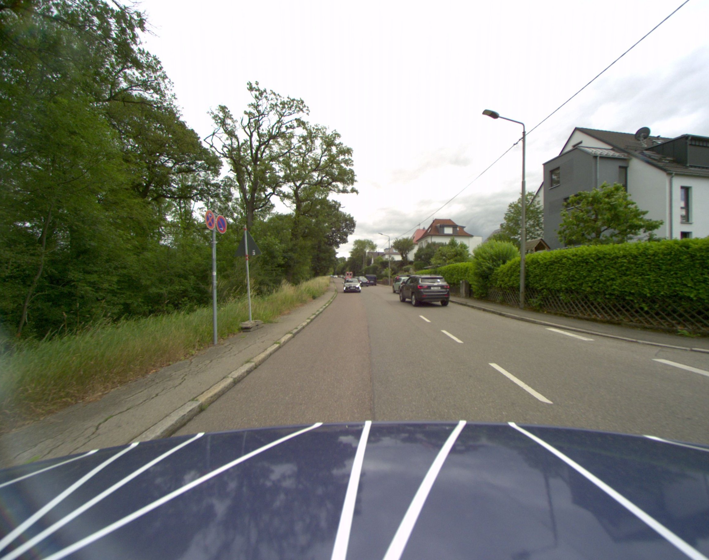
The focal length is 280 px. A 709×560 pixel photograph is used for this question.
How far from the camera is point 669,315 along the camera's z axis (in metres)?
6.76

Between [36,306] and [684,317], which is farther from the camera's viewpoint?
[36,306]

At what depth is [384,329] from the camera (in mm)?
8941

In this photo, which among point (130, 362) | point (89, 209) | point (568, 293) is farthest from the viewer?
point (89, 209)

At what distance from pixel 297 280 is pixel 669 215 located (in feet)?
138

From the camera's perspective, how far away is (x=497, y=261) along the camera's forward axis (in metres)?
14.1

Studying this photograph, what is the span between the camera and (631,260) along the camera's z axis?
7.40 metres

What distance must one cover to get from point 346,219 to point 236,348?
60.7 metres

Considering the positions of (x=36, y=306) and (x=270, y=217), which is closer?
(x=36, y=306)

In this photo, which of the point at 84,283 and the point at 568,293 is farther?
the point at 84,283

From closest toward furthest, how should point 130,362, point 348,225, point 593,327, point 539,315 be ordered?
point 130,362
point 593,327
point 539,315
point 348,225

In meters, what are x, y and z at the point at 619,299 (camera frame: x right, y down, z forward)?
(7.59, 0.55, 7.57)

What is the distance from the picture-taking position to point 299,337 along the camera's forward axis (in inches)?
321

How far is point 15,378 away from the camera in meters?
3.40

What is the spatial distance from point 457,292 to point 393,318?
10.4m

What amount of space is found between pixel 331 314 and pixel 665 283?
1098 centimetres

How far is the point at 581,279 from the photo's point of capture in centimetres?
864

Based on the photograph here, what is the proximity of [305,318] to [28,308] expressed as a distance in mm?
9256

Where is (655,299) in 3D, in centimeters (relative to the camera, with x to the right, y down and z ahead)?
(793, 50, 692)

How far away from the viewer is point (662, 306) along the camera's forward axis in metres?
6.83

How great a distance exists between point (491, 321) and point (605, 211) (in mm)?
6258

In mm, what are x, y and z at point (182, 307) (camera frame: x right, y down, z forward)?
(-10493, 1690, 17687)

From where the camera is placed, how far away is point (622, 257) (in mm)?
7558
